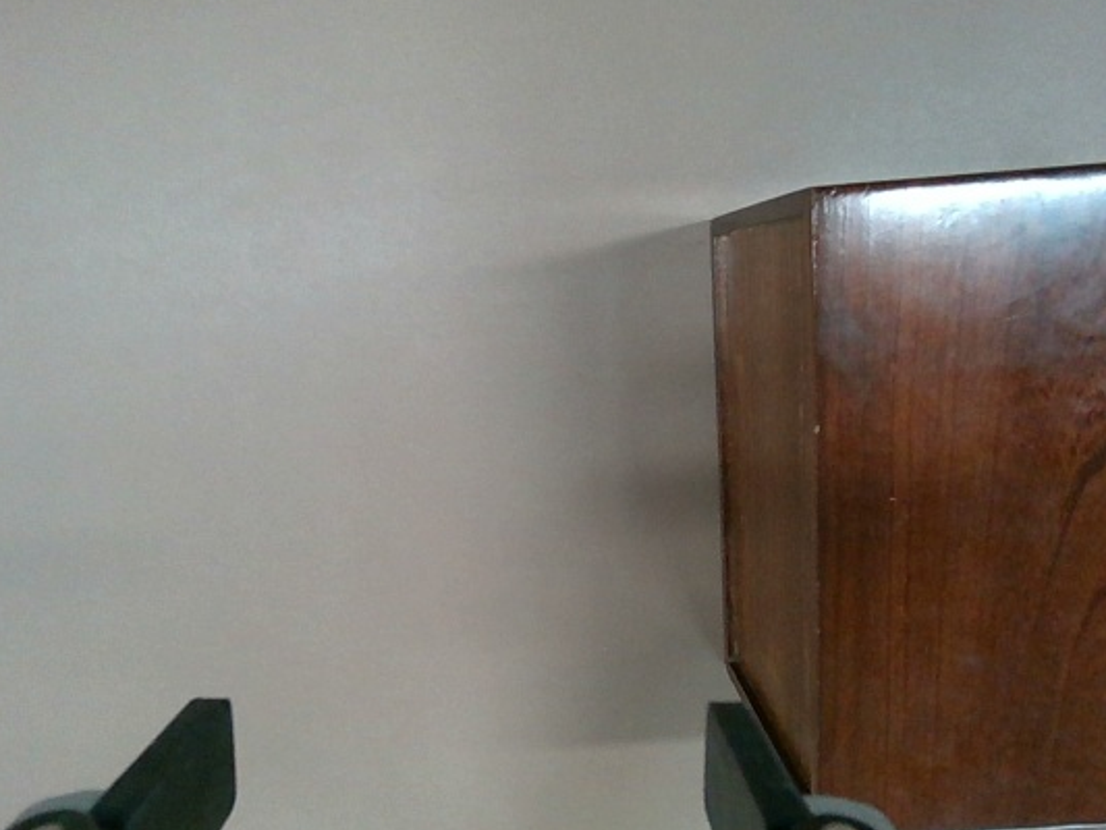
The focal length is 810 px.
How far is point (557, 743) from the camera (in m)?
0.658
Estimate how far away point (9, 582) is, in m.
0.636
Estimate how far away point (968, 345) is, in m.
0.380
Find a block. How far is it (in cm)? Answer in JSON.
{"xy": [949, 349], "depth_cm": 38.1}
